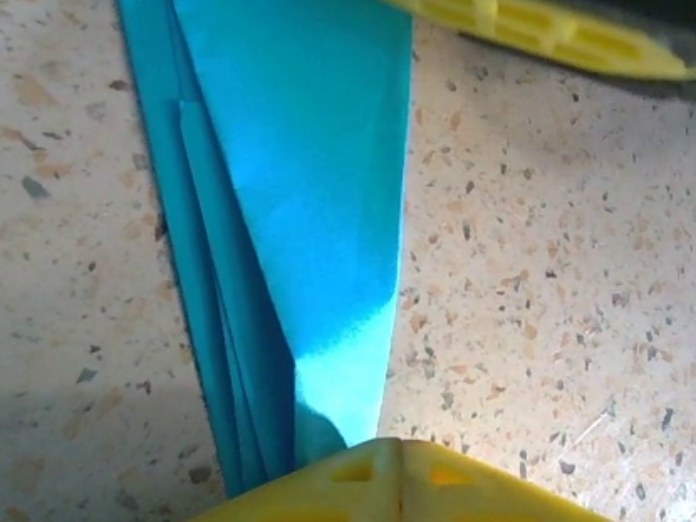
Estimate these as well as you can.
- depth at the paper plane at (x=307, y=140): 3.9 in
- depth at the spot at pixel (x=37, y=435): 3.0 in
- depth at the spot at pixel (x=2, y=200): 3.1 in
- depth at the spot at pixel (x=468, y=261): 4.5 in
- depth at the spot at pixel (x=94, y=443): 3.1 in
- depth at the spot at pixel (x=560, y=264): 5.0 in
